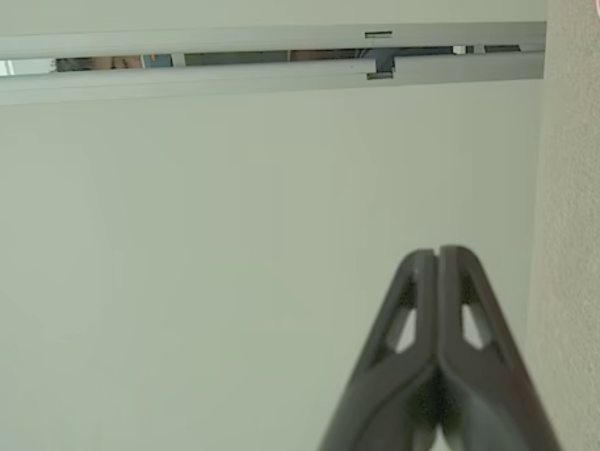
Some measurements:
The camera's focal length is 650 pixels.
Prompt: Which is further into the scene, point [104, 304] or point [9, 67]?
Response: point [104, 304]

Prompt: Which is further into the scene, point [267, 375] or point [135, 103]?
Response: point [267, 375]

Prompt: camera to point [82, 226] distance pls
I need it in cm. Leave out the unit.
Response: 98.3

